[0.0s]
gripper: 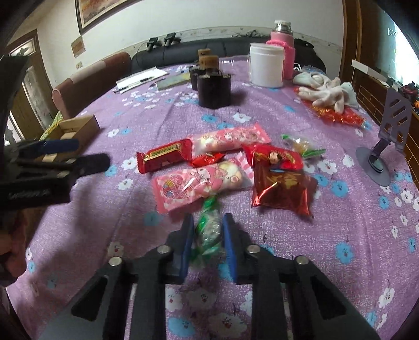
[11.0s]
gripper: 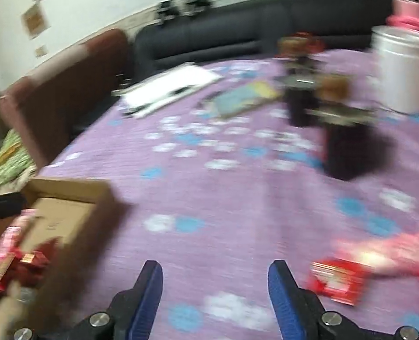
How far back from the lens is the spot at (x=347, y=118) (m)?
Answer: The spot at (x=347, y=118) is at a depth of 0.207m.
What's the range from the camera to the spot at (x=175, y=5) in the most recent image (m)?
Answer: The distance between the lens and the spot at (x=175, y=5) in the most recent image is 1.465m.
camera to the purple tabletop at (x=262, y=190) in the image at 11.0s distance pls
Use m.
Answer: The purple tabletop at (x=262, y=190) in the image at 11.0s lies at roughly 0.250m from the camera.
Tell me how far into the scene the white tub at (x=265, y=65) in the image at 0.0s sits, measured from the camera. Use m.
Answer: The white tub at (x=265, y=65) in the image at 0.0s appears at a camera distance of 0.277m.
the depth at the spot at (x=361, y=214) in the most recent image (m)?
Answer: The scene depth at the spot at (x=361, y=214) in the most recent image is 0.196m.
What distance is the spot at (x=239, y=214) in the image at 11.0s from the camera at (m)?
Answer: By my estimate, the spot at (x=239, y=214) in the image at 11.0s is 0.237m from the camera.
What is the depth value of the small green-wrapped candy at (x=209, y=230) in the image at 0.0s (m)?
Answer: Along the camera's viewing axis, the small green-wrapped candy at (x=209, y=230) in the image at 0.0s is 0.109m out.
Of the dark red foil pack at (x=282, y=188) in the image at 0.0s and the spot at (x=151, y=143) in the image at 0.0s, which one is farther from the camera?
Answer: Depth comparison of the spot at (x=151, y=143) in the image at 0.0s and the dark red foil pack at (x=282, y=188) in the image at 0.0s: the farther is the spot at (x=151, y=143) in the image at 0.0s.
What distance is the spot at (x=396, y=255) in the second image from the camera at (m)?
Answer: The spot at (x=396, y=255) in the second image appears at a camera distance of 0.145m.
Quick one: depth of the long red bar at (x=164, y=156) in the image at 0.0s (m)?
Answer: The long red bar at (x=164, y=156) in the image at 0.0s lies at roughly 0.170m from the camera.
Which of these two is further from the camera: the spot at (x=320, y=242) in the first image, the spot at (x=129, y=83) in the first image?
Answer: Given the spot at (x=320, y=242) in the first image and the spot at (x=129, y=83) in the first image, the farther one from the lens is the spot at (x=129, y=83) in the first image.
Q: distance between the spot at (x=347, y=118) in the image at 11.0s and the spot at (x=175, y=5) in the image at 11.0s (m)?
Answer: The distance of the spot at (x=347, y=118) in the image at 11.0s from the spot at (x=175, y=5) in the image at 11.0s is about 1.639m.
